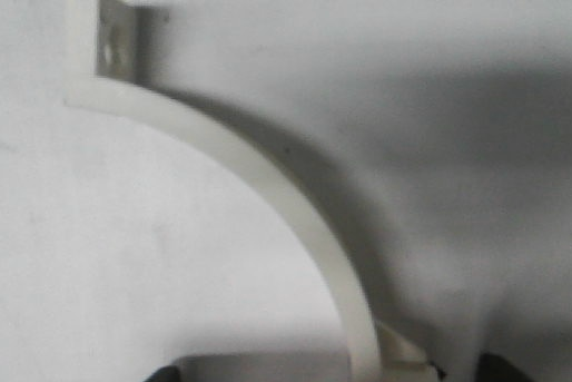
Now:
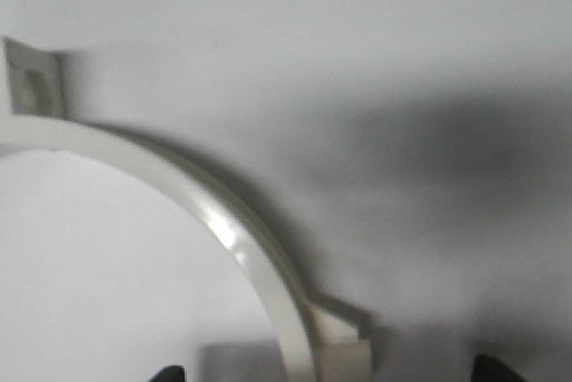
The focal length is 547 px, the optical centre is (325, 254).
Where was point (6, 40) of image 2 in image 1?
out of view
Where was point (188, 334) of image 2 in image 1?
out of view
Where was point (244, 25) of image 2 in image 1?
out of view
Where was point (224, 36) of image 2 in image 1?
out of view
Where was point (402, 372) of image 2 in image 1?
out of view
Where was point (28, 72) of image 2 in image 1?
moved
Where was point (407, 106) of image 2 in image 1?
out of view
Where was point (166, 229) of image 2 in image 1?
out of view
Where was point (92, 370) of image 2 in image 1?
out of view
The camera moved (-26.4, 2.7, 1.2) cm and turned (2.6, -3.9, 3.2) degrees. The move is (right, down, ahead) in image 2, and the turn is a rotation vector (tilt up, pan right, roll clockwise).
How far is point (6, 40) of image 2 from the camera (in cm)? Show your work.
Match in image 1: out of view, so can't triangulate
Estimated depth ≈ 10.3 cm
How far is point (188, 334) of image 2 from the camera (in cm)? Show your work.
Match in image 1: out of view, so can't triangulate
Estimated depth ≈ 12.7 cm
